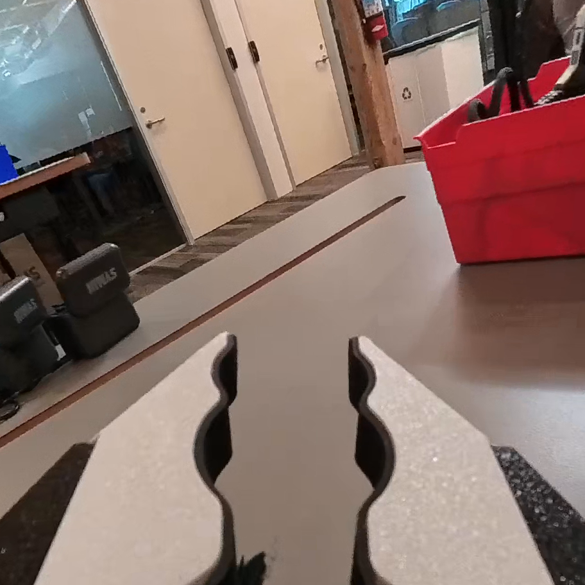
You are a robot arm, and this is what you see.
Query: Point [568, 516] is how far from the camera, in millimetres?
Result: 75 millimetres
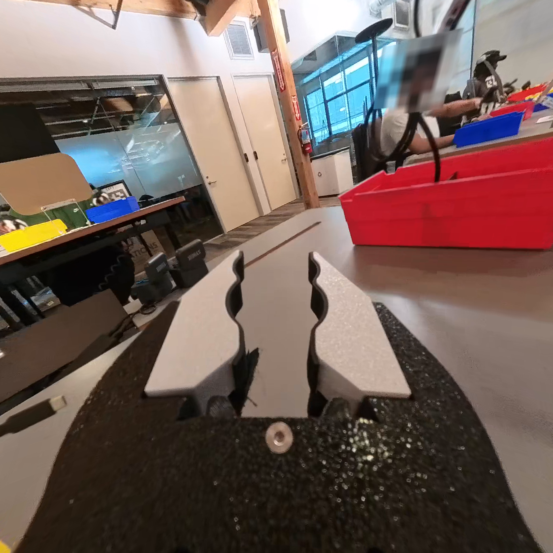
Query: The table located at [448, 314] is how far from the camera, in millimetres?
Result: 247 millimetres
